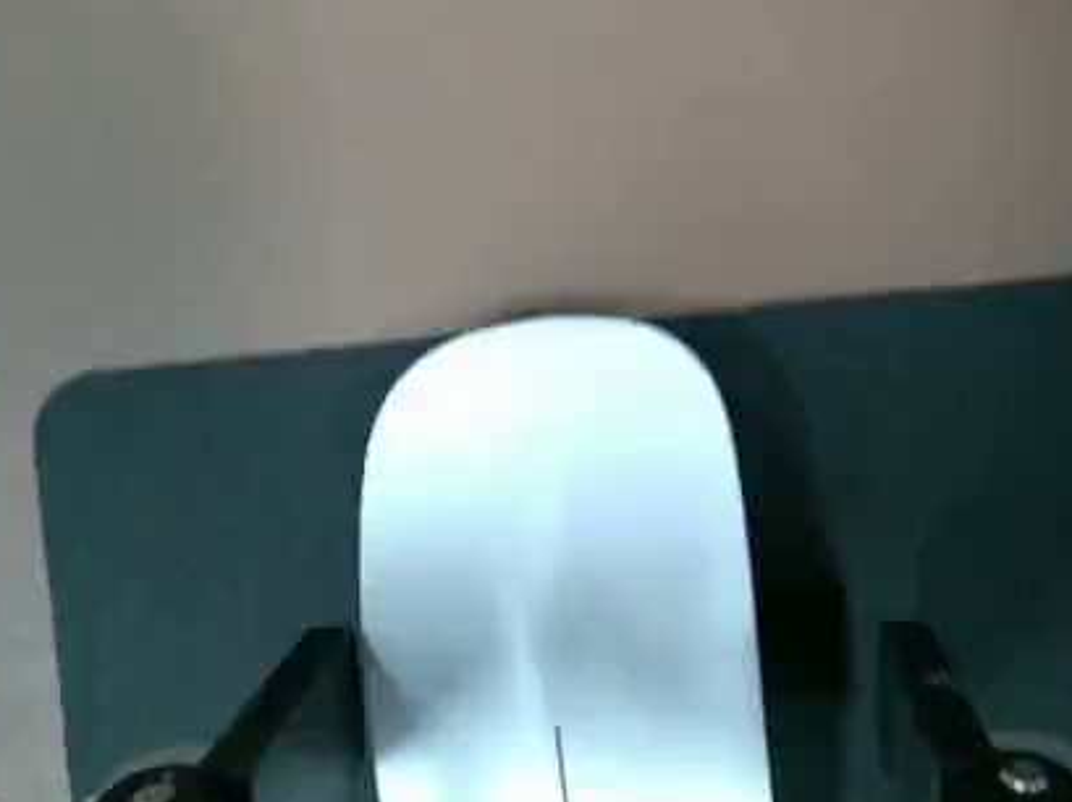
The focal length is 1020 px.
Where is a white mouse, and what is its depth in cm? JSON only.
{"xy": [562, 577], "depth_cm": 14.3}
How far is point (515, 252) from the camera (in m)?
0.168
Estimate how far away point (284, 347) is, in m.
0.171
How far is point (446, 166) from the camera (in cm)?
16.9
